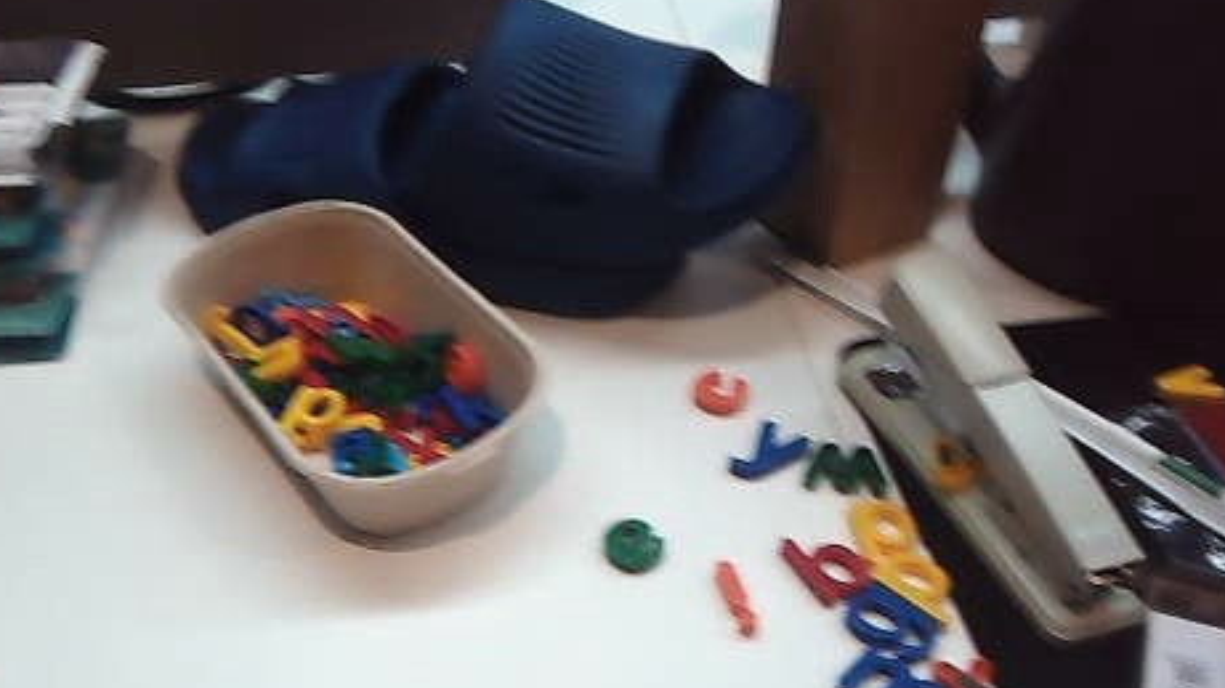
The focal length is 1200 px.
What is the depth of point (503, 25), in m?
0.532
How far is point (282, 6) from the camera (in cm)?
68.0
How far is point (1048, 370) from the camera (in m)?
0.526
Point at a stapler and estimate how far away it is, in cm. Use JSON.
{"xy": [947, 386], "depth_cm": 46.4}
